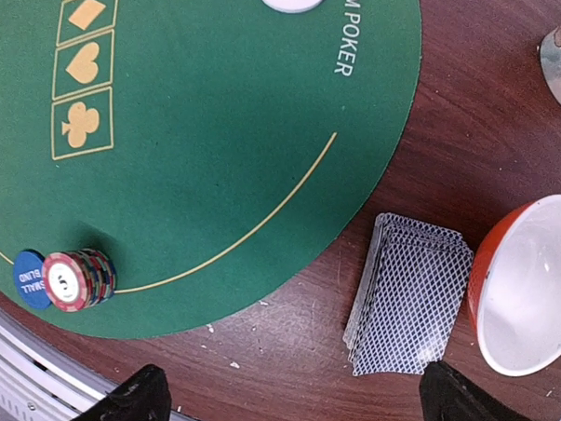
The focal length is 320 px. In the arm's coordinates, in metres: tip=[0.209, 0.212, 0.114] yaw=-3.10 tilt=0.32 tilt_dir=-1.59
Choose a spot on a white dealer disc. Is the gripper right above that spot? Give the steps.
White dealer disc: pixel (289, 6)
Going straight down, the gripper lands at: (291, 288)
Offset right in the image ~ 0.003 m
Offset up in the image ~ 0.181 m
Image right, in the arm's axes = (cos(yaw), sin(yaw)) = (cos(-3.10), sin(-3.10)) = (-0.999, -0.042)
Image up, in the arm's axes = (-sin(yaw), cos(yaw)) = (0.042, -0.999)
Move = offset right * image right + offset up * image up = 0.003 * (-0.999, -0.042) + 0.181 * (0.042, -0.999) = (0.005, -0.181) m
Target = tip + move = (0.209, 0.212) + (0.005, -0.181) = (0.214, 0.031) m
Length of the move = sqrt(0.005**2 + (-0.181)**2) = 0.181 m
Lined up (within 0.02 m)? 0.181 >= 0.02, so no
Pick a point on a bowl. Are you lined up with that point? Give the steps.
Bowl: pixel (527, 274)
Going straight down, the gripper lands at: (291, 288)
Offset right in the image ~ 0.173 m
Offset up in the image ~ 0.000 m
Image right, in the arm's axes = (cos(yaw), sin(yaw)) = (cos(-3.10), sin(-3.10)) = (-0.999, -0.042)
Image up, in the arm's axes = (-sin(yaw), cos(yaw)) = (0.042, -0.999)
Move = offset right * image right + offset up * image up = 0.173 * (-0.999, -0.042) + 0.000 * (0.042, -0.999) = (-0.173, -0.007) m
Target = tip + move = (0.209, 0.212) + (-0.173, -0.007) = (0.036, 0.205) m
Length of the move = sqrt((-0.173)**2 + (-0.007)**2) = 0.173 m
Lined up (within 0.02 m)? 0.173 >= 0.02, so no
